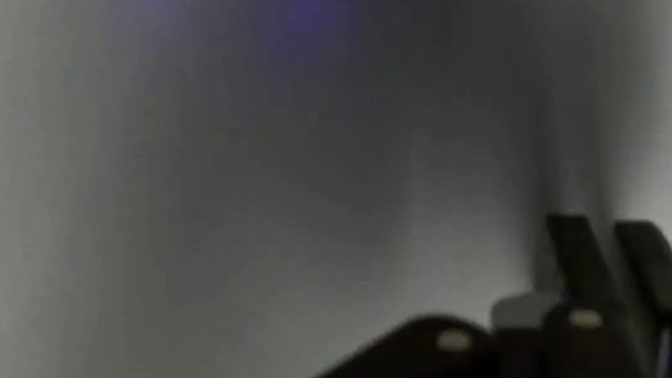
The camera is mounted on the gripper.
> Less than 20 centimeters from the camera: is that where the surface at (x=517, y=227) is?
yes
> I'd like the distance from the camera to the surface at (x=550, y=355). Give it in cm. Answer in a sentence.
Its depth is about 11.6 centimeters.
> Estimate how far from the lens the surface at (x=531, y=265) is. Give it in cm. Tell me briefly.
Approximately 16.2 centimeters.
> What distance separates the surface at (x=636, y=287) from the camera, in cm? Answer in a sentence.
The camera is 14.9 centimeters from the surface at (x=636, y=287).
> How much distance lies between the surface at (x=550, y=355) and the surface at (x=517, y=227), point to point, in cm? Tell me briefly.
5.2 centimeters
